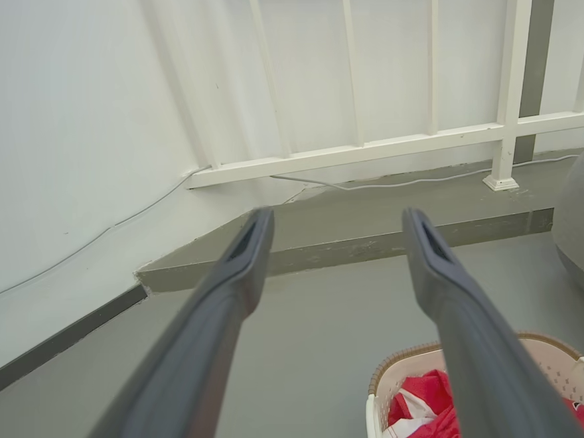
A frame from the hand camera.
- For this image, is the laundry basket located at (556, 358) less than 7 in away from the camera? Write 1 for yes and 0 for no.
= 0
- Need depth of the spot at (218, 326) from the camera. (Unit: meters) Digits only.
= 0.07
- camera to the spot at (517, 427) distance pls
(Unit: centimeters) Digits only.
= 5
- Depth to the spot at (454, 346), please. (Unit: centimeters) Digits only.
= 7
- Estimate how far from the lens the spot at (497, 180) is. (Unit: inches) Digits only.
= 33
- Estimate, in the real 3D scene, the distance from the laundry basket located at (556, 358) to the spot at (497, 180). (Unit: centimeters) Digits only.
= 57
